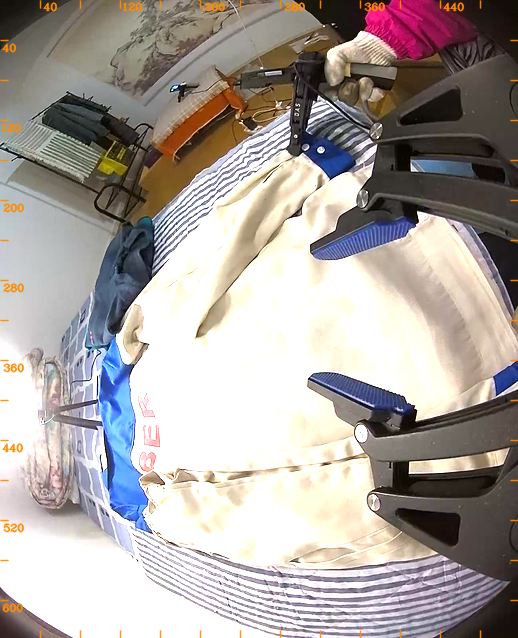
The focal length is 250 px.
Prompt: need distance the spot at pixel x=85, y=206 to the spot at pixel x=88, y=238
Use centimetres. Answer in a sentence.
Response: The distance is about 42.9 cm.

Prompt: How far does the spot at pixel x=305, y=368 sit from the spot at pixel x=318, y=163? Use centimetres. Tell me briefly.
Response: Looks like 28.6 cm.

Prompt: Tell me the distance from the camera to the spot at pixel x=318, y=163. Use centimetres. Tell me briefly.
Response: About 29.8 cm.

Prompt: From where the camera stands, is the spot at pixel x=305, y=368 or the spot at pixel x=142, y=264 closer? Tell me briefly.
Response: The spot at pixel x=305, y=368.

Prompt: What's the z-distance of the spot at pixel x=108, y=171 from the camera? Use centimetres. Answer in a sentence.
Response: The depth is 179.4 cm.

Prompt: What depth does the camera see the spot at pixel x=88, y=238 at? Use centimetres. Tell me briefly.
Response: About 172.9 cm.

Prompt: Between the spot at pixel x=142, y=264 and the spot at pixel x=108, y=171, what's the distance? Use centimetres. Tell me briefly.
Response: Estimated: 220.3 cm.

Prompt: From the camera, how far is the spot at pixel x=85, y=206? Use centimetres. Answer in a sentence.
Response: Its depth is about 179.3 cm.

